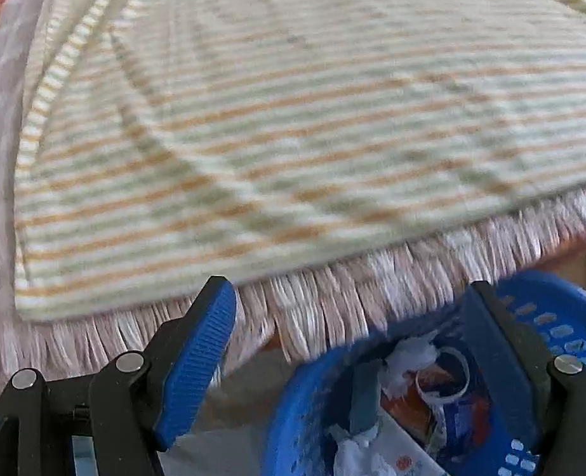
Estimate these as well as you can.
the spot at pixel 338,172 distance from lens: 174 mm
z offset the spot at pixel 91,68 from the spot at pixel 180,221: 33 mm
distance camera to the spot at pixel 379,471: 324 mm
